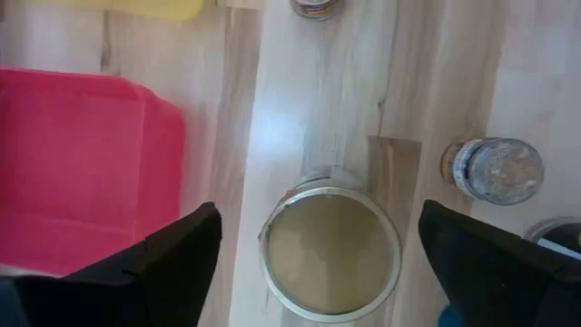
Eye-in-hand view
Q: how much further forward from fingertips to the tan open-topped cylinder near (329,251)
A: Approx. 0.007 meters.
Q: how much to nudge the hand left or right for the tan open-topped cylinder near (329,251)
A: Right by 0.005 meters.
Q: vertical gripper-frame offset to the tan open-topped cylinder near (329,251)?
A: Down by 0.020 meters.
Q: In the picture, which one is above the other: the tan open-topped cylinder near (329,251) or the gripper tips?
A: The gripper tips.
